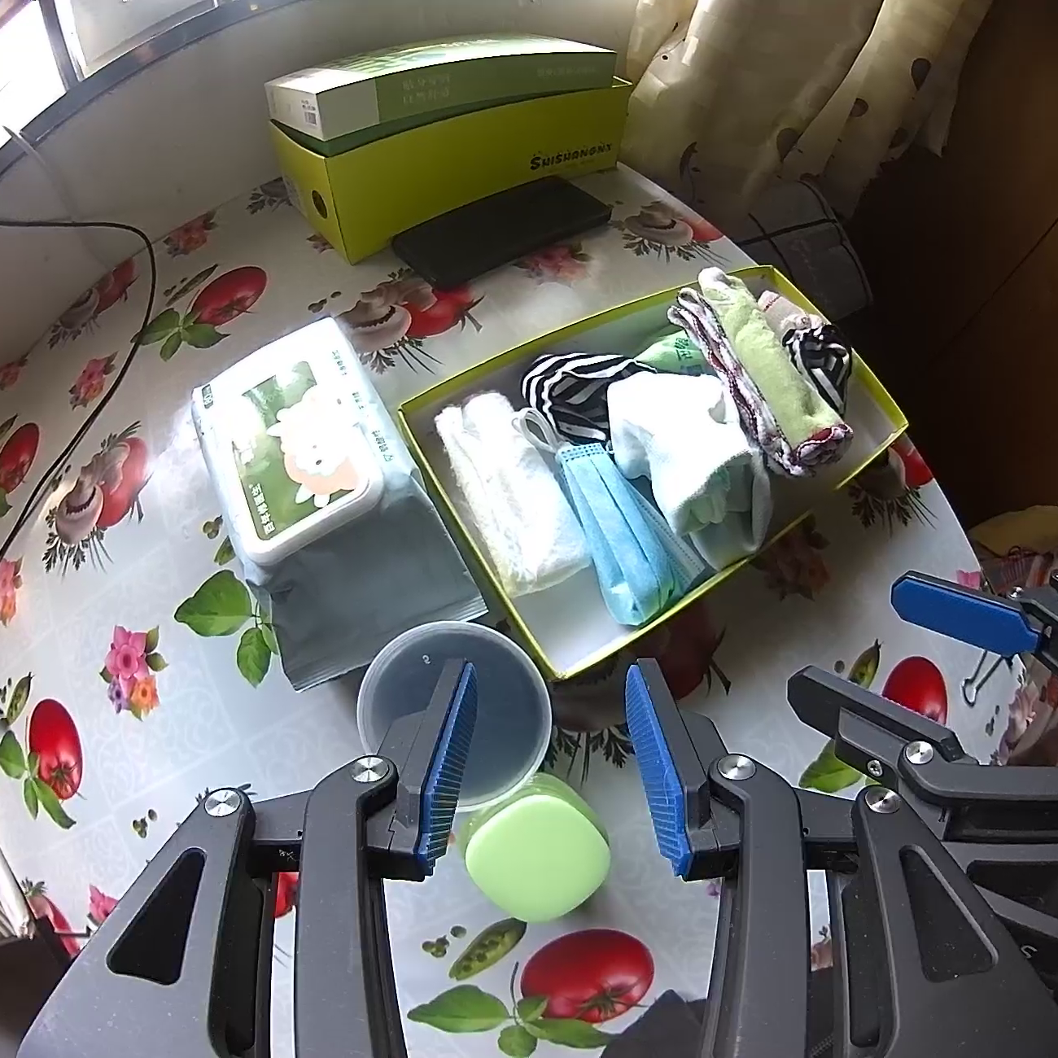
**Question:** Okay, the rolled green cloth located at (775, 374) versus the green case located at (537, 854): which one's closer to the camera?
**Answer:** The green case is nearer the lens.

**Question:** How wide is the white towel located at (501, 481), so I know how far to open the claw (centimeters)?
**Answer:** I'd put it at 4.4 cm.

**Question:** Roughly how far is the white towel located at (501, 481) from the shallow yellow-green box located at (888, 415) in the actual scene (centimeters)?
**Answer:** Somewhere around 26.4 cm.

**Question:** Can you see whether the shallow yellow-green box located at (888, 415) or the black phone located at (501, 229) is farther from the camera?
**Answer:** That would be the black phone.

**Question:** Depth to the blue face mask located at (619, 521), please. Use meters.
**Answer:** The depth is 0.220 m.

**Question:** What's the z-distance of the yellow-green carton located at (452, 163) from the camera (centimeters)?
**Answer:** That's 28.2 cm.

